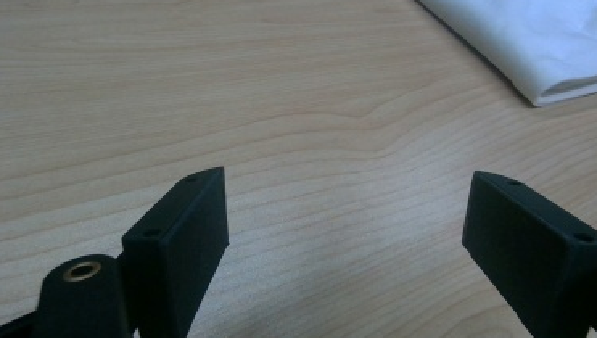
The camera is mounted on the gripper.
[request] In this picture, how far from the camera is the cloth @ x=551, y=24 in centimeters? Answer in JSON.
[reply] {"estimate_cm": 23.3}
[request] In this picture, how far from the camera is the spot at x=81, y=124 in centimeters? Answer in JSON.
[reply] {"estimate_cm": 17.0}
[request] In this picture, how far from the camera is the spot at x=465, y=42 in centimeters? Answer in JSON.
[reply] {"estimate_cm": 25.0}
[request] In this picture, how far from the camera is the spot at x=160, y=71 in centimeters? Answer in JSON.
[reply] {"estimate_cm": 20.1}
[request] In this picture, how far from the camera is the spot at x=172, y=296 in centimeters? Answer in JSON.
[reply] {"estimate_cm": 6.8}
[request] In this picture, how far from the camera is the spot at x=465, y=121 in centimeters? Answer in JSON.
[reply] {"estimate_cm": 19.4}
[request] What's the distance between the spot at x=383, y=124 and the cloth @ x=551, y=24 in centimeters? Answer in JSON.
[reply] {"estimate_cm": 15.8}
[request] What depth does the camera see the spot at x=383, y=124 at in centimeters? Answer in JSON.
[reply] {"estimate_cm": 18.7}
